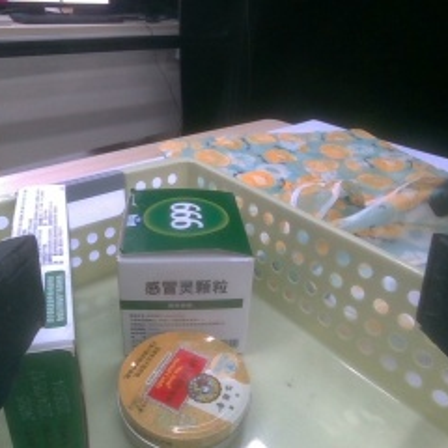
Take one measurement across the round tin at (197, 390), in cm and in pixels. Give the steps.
True size ~ 6.8 cm
Endpoints: (118, 390), (249, 390)
Apparent size = 249 - 118 = 131 px
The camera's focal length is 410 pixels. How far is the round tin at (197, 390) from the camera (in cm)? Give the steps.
Depth = focal length * true size / apparent size = 410 * 6.8 / 131 = 21.3 cm
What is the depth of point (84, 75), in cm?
156.3
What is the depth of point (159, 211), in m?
0.26
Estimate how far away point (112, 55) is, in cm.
160.1
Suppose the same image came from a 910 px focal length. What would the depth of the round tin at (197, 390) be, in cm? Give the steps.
Depth = focal length * true size / apparent size = 910 * 6.8 / 131 = 47.2 cm
